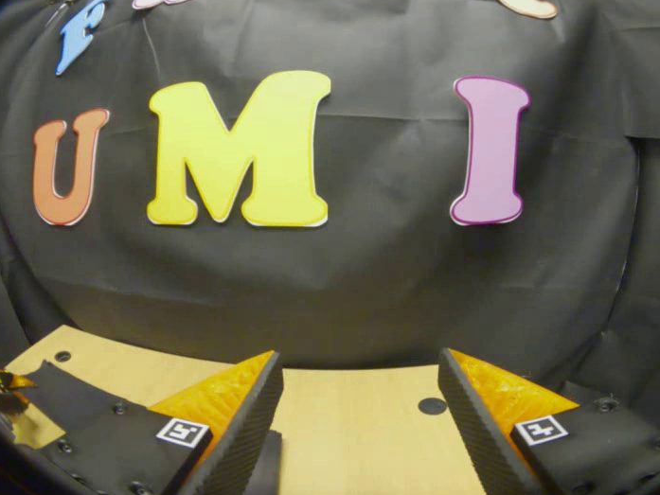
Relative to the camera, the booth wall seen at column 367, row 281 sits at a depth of 22.5 inches.
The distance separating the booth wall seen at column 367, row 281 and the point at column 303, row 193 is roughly 8.7 inches.
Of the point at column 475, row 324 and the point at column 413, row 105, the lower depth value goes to the point at column 413, row 105.
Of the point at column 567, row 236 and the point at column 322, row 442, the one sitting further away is the point at column 567, row 236.
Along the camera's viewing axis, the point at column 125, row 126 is 19.8 inches out.
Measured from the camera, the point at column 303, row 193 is 20.7 inches away.
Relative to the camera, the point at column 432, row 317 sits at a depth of 23.5 inches.
